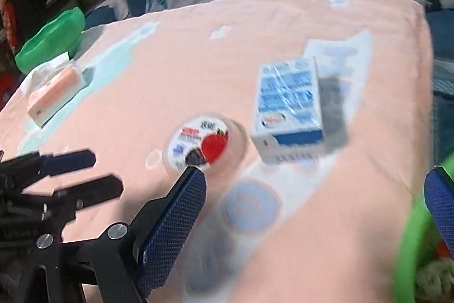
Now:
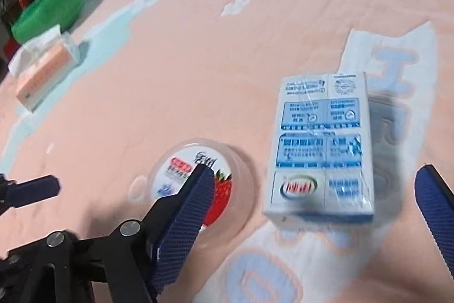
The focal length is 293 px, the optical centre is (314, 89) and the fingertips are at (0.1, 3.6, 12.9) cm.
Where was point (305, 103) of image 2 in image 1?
[275, 77]
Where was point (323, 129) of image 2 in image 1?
[287, 89]
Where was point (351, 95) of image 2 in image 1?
[305, 69]
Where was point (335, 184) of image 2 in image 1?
[297, 116]
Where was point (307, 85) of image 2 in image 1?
[277, 67]
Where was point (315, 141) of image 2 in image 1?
[283, 95]
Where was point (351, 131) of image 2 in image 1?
[306, 88]
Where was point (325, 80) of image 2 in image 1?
[288, 63]
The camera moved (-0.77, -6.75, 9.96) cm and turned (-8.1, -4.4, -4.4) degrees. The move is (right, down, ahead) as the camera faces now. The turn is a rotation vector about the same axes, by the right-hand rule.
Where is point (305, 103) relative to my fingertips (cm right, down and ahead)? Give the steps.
Match in image 1: (275, 77)
Lens distortion: small
With the camera's turn undone = (275, 77) rotated by (8.1, 4.4, 4.4) degrees = (300, 33)
Parallax in y = 33 - 103 = -70 px
Pixels from centre = 33 - 89 = -56 px
Depth = (focal length * move down - pixels from centre * move ahead) / parallax = (293 * (-6.75) - (-56) * 9.96) / (-70) = (-1977.75 - (-557.76)) / (-70) = -1419.99 / (-70) = 20.3 cm
Right of the camera = (x - centre x) * depth / focal length = (305 - 314) * 20.3 / 293 = -0.6 cm
Down from the camera = (y - centre y) * depth / focal length = (103 - 89) * 20.3 / 293 = 1.0 cm
Offset = (right, down, depth) - fingertips = (-0.6, 1.0, 20.3) - (0.1, 3.6, 12.9) = (-0.7, -2.6, 7.4) cm
Would closing now pinch that exact spot? no
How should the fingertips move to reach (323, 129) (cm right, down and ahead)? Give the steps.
Match in image 1: (287, 89)
Lens distortion: small
With the camera's turn undone = (287, 89) rotated by (8.1, 4.4, 4.4) degrees = (311, 46)
Parallax in y = 46 - 129 = -83 px
Pixels from centre = 46 - 89 = -43 px
Depth = (focal length * move down - pixels from centre * move ahead) / parallax = (293 * (-6.75) - (-43) * 9.96) / (-83) = (-1977.75 - (-428.28)) / (-83) = -1549.47 / (-83) = 18.7 cm
Right of the camera = (x - centre x) * depth / focal length = (323 - 314) * 18.7 / 293 = 0.6 cm
Down from the camera = (y - centre y) * depth / focal length = (129 - 89) * 18.7 / 293 = 2.6 cm
Offset = (right, down, depth) - fingertips = (0.6, 2.6, 18.7) - (0.1, 3.6, 12.9) = (0.5, -1.0, 5.8) cm
Would closing now pinch that exact spot? no
